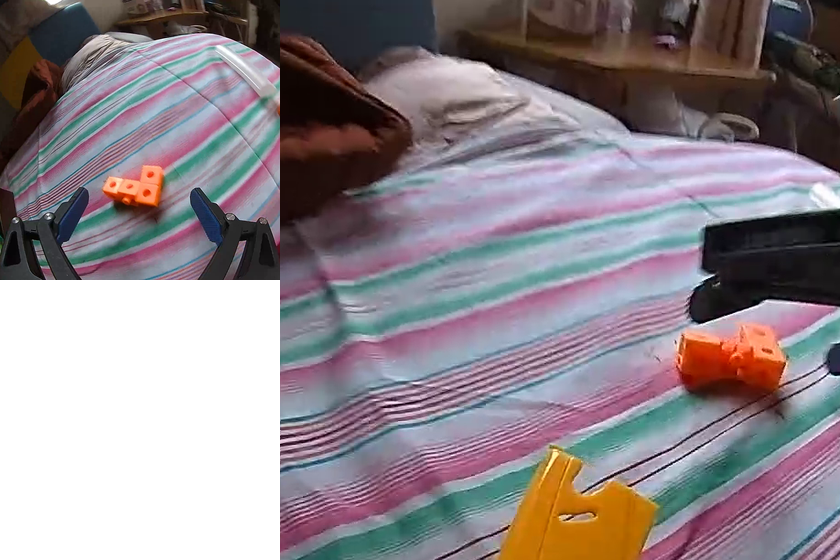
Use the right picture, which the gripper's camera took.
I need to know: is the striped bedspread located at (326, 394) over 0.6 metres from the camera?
no
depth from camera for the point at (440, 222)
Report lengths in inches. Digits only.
16.9
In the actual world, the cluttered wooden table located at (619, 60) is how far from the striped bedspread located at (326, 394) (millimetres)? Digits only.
904
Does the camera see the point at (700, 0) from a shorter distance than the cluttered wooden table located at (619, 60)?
no
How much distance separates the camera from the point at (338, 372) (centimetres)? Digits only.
28.2
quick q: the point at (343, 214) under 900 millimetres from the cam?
yes
